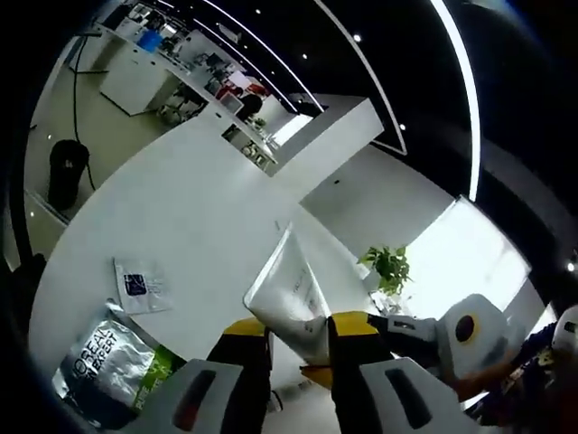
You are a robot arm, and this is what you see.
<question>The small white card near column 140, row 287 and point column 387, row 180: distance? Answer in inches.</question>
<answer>Roughly 133.2 in</answer>
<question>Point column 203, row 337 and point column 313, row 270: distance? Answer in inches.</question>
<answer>Roughly 18.2 in</answer>
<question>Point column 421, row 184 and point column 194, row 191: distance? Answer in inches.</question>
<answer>Roughly 124.9 in</answer>
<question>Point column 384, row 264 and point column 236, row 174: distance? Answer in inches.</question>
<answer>Roughly 40.5 in</answer>
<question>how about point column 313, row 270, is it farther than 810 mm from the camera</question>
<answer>Nope</answer>
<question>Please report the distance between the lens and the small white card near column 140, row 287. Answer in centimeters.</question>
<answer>Roughly 13.5 cm</answer>
